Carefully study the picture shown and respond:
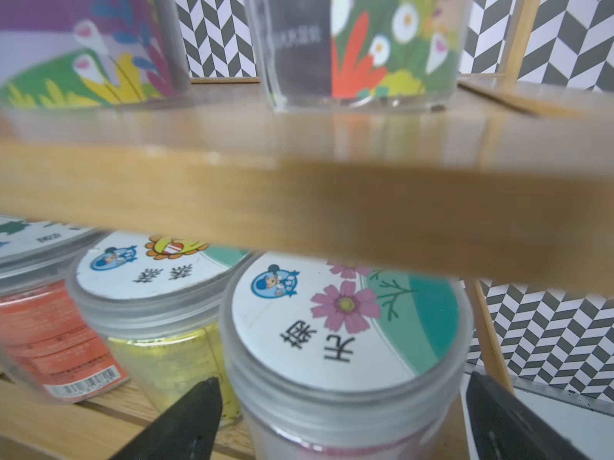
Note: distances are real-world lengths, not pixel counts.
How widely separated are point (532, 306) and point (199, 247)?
493 mm

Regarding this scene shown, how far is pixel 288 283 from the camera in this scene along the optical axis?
0.312 ft

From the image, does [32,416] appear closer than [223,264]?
No

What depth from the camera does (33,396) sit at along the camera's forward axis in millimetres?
153

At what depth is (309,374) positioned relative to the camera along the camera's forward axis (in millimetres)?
65

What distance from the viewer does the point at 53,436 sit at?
0.143 m

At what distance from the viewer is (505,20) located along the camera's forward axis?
26.1 centimetres

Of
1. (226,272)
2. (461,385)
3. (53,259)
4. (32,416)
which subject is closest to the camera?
(461,385)

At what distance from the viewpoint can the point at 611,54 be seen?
0.779ft

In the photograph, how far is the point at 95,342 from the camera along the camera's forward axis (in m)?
0.146

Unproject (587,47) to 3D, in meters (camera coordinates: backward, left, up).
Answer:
(-0.243, -0.282, 0.173)

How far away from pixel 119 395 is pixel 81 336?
0.042 meters

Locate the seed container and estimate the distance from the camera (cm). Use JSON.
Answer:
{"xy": [343, 318], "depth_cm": 8.0}

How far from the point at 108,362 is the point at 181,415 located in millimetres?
110

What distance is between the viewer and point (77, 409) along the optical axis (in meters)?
0.152

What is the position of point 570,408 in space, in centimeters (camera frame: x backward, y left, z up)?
(-39.6, -46.0, -29.1)

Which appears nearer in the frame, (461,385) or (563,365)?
(461,385)
